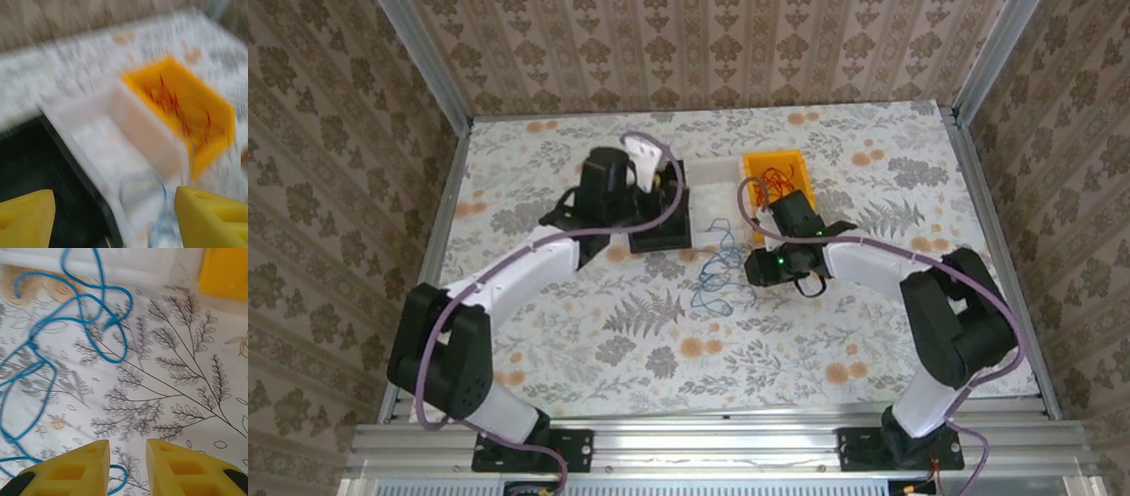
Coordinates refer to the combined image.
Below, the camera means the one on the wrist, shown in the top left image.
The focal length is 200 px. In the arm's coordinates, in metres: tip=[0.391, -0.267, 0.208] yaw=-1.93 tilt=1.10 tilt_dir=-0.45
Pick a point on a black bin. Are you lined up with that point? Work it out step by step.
Black bin: at (10, 165)
Spot straight below the gripper: (87, 244)
Offset right in the picture ~ -0.111 m
Offset up in the picture ~ 0.091 m
Picture right, in the arm's axes = (cos(yaw), sin(yaw)) = (cos(-1.93), sin(-1.93)) = (-0.352, -0.936)
Picture up, in the arm's axes = (-sin(yaw), cos(yaw)) = (0.936, -0.352)
Move = offset right * picture right + offset up * picture up = -0.111 * (-0.352, -0.936) + 0.091 * (0.936, -0.352) = (0.124, 0.072) m
Target = tip + move = (0.391, -0.267) + (0.124, 0.072) = (0.515, -0.195) m
Length of the move = sqrt(0.124**2 + 0.072**2) = 0.143 m
Lined up (within 0.02 m)? 0.143 >= 0.02, so no
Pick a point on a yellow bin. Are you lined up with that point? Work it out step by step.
Yellow bin: at (214, 134)
Spot straight below the gripper: (87, 244)
Offset right in the picture ~ 0.202 m
Offset up in the picture ~ 0.159 m
Picture right, in the arm's axes = (cos(yaw), sin(yaw)) = (cos(-1.93), sin(-1.93)) = (-0.352, -0.936)
Picture up, in the arm's axes = (-sin(yaw), cos(yaw)) = (0.936, -0.352)
Move = offset right * picture right + offset up * picture up = 0.202 * (-0.352, -0.936) + 0.159 * (0.936, -0.352) = (0.078, -0.245) m
Target = tip + move = (0.391, -0.267) + (0.078, -0.245) = (0.469, -0.512) m
Length of the move = sqrt(0.078**2 + (-0.245)**2) = 0.257 m
Lined up (within 0.02 m)? 0.257 >= 0.02, so no
